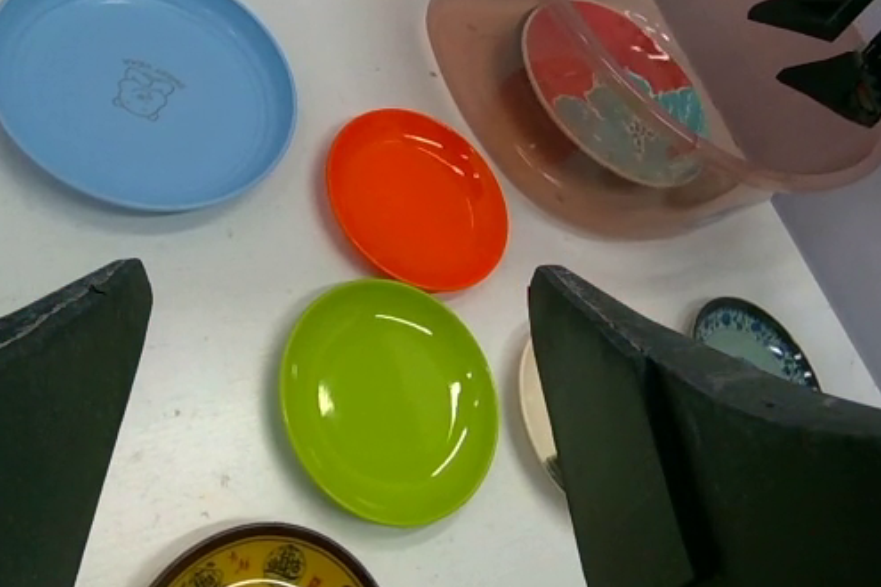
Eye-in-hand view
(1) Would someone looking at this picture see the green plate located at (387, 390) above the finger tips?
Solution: No.
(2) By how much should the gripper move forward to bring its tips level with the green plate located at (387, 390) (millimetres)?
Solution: 105 mm.
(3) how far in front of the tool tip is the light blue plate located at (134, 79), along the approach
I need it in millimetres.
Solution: 278 mm.
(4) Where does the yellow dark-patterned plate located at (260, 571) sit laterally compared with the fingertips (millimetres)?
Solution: 46 mm to the left.
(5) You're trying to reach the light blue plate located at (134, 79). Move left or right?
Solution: Left.
